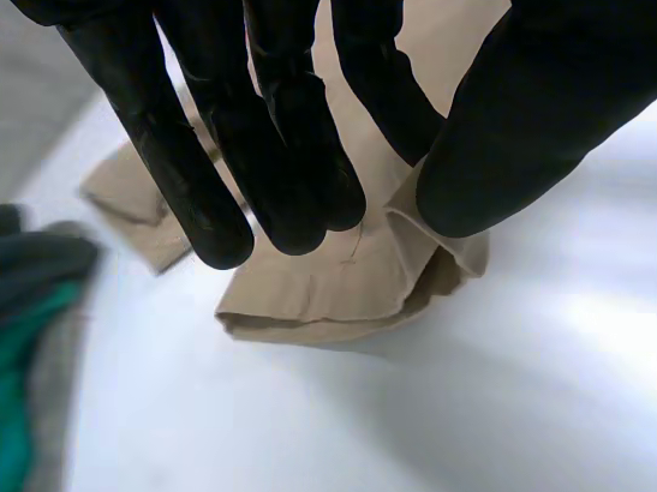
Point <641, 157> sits 22.9 centimeters from the camera.
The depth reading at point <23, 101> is 71.5 centimeters.
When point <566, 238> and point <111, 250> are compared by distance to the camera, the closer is point <566, 238>.
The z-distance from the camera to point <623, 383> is 18.9 centimeters.
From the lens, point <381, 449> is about 22.9 centimeters away.
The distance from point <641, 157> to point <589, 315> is 8.8 centimeters.
